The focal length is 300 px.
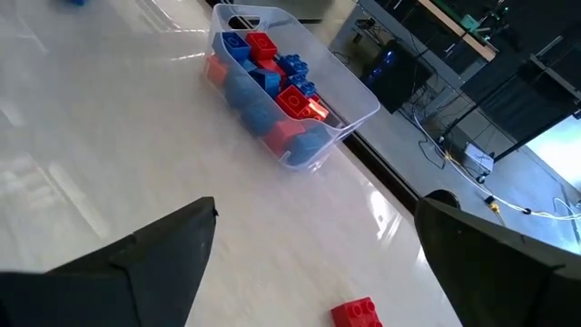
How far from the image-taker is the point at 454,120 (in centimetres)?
305.8

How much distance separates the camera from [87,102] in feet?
0.868

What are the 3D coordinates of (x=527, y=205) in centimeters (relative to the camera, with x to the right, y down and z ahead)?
(242.2, 44.1, 295.7)

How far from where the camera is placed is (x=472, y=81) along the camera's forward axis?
109.82 inches

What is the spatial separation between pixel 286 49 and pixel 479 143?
3328mm

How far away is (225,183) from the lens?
0.935 feet

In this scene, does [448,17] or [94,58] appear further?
[448,17]

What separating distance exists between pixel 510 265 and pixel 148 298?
84 millimetres

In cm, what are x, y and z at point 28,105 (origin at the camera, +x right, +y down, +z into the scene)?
(-20.9, -4.5, 23.6)

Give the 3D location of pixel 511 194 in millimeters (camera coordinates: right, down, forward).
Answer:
(2229, 327, 2923)

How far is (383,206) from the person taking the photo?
0.387 m

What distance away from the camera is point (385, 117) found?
2668 millimetres

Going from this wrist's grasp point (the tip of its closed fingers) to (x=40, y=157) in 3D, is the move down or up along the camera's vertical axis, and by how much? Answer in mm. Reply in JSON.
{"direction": "up", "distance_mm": 22}

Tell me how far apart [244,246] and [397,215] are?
226mm

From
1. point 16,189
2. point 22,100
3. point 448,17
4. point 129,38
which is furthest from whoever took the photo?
point 448,17

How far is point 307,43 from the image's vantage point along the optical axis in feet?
1.345

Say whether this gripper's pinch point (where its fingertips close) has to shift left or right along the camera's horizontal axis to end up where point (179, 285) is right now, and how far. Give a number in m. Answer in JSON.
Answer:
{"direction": "left", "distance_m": 0.040}

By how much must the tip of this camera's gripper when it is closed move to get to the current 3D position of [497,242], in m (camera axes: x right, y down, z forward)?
(0.041, 0.001, -0.037)

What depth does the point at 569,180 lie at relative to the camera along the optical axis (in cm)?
388.1

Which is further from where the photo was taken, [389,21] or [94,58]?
[389,21]

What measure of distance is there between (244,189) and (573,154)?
5.044m

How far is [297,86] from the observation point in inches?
14.49

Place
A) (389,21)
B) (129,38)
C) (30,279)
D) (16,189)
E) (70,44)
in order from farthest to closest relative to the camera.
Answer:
(389,21) → (129,38) → (70,44) → (16,189) → (30,279)

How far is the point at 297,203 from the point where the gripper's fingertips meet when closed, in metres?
0.208

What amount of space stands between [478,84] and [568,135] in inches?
76.68

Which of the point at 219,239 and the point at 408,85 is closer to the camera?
the point at 219,239

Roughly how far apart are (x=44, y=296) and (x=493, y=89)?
3.427 m
